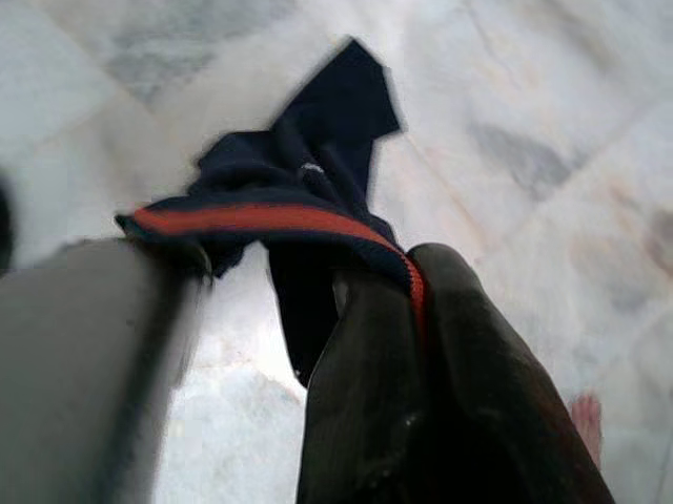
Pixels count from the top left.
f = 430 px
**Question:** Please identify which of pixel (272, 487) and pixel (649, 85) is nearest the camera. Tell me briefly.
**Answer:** That would be pixel (272, 487).

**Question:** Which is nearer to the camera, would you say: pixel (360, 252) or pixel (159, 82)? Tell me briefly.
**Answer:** Pixel (360, 252), it seems.

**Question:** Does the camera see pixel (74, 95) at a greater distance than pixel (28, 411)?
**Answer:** yes

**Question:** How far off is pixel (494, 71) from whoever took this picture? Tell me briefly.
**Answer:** Pixel (494, 71) sits about 24.8 inches away.

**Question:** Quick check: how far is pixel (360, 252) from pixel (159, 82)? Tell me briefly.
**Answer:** It's about 21.4 inches.

